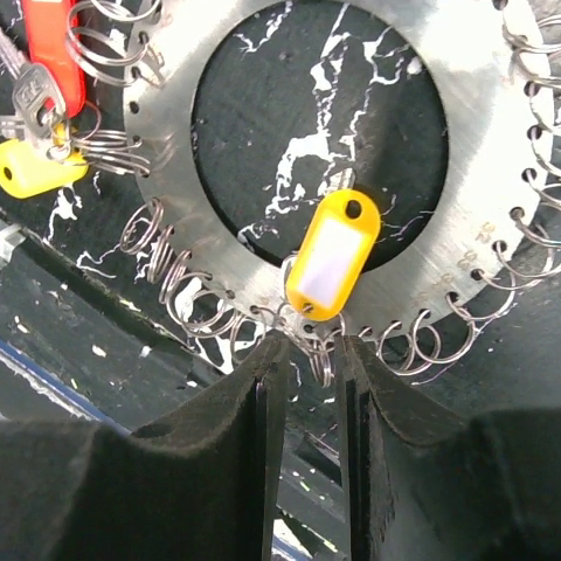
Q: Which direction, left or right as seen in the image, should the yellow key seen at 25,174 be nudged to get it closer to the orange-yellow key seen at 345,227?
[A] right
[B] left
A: [A]
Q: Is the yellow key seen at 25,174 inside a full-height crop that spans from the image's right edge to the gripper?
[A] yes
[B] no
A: [B]
